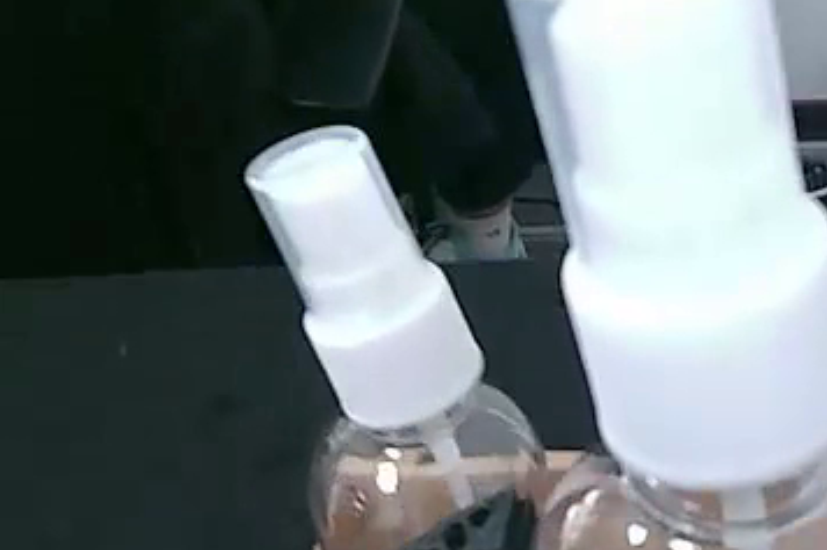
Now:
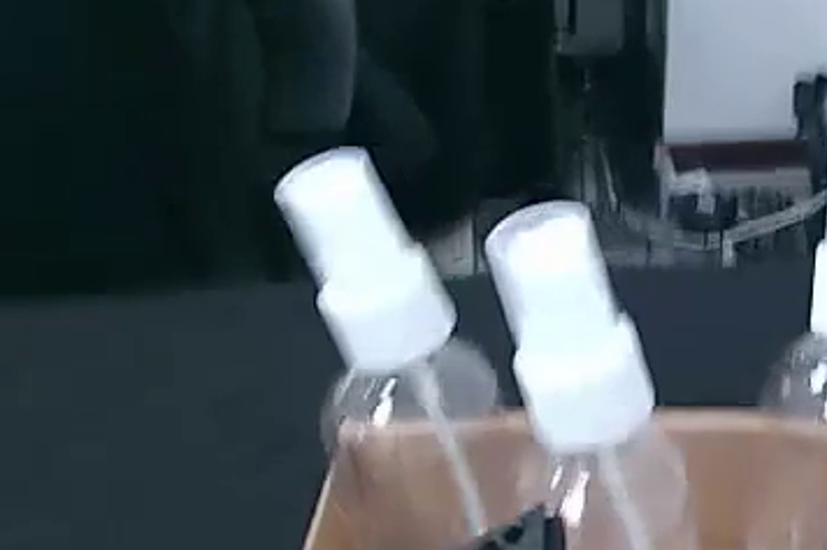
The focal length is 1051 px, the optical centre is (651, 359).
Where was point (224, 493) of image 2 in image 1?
[205, 529]
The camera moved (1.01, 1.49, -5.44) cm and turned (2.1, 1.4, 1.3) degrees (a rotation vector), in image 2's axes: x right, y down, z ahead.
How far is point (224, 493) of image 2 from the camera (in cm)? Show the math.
In image 1: (205, 529)
Lens distortion: small
With the camera's turn undone = (205, 529) rotated by (-2.1, -1.4, -1.3) degrees = (176, 581)
Parallax in y = 581 - 493 = 88 px
Pixels from centre = 581 - 359 = 222 px
Depth = (focal length * move down - pixels from centre * move ahead) / parallax = (1051 * 1.49 - 222 * (-5.44)) / 88 = (1565.99 - (-1207.68)) / 88 = 2773.67 / 88 = 31.5 cm
